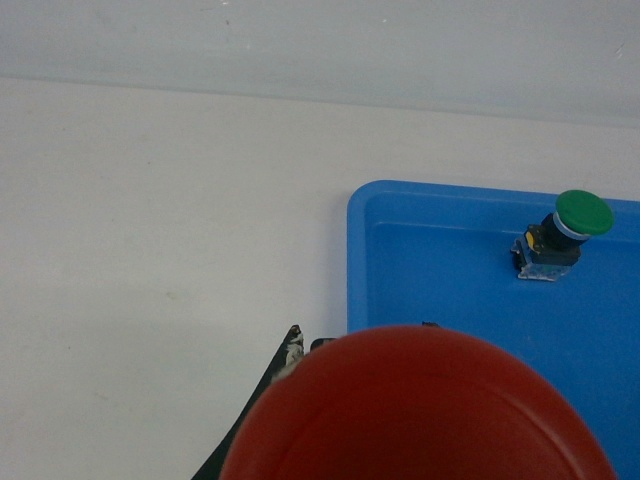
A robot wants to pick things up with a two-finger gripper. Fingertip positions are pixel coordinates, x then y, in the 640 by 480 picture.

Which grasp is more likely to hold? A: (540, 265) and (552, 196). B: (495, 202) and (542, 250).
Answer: A

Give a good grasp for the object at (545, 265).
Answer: [[516, 211], [606, 270]]

